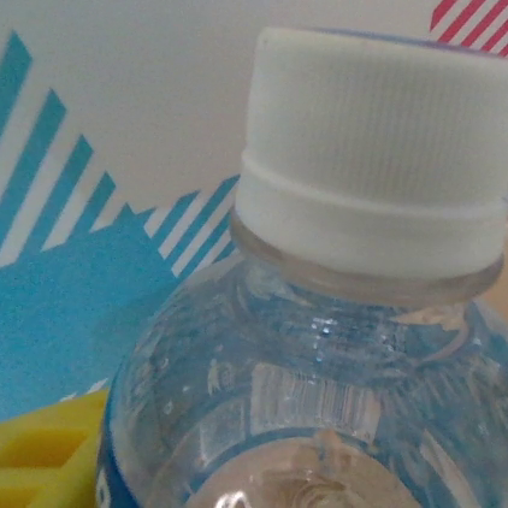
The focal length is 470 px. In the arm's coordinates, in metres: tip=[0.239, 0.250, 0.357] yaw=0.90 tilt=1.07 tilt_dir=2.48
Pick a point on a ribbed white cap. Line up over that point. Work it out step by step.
Ribbed white cap: at (384, 141)
Where the gripper would land: (324, 399)
Gap right in the picture ≈ 0.008 m
Gap up in the picture ≈ 0.014 m
Picture right, in the arm's axes = (cos(yaw), sin(yaw)) = (cos(0.90), sin(0.90)) = (0.622, 0.783)
Picture up, in the arm's axes = (-sin(yaw), cos(yaw)) = (-0.783, 0.622)
Move = gap right × picture right + gap up × picture up = 0.008 × (0.622, 0.783) + 0.014 × (-0.783, 0.622) = (-0.006, 0.015) m
Goal = tip + move = (0.239, 0.250) + (-0.006, 0.015) = (0.233, 0.265) m
Distance to move = √((-0.006)² + 0.015²) = 0.016 m
Already lined up (within 0.02 m)? 0.016 < 0.02, so yes
